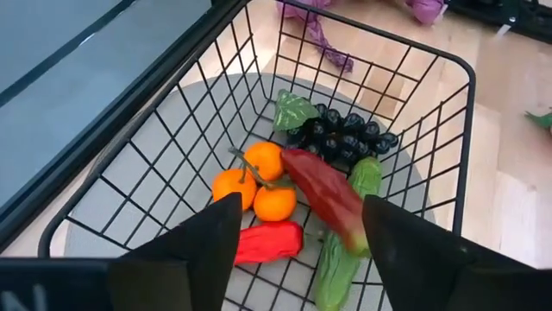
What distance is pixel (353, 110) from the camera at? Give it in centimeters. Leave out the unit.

39.5

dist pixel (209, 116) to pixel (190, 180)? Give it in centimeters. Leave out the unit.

9.5

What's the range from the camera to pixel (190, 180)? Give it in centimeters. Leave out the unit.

31.6

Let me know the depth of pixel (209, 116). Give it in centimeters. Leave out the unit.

36.6

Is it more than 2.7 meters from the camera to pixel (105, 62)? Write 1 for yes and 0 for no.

0

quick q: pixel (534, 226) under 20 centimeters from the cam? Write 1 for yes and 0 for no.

0

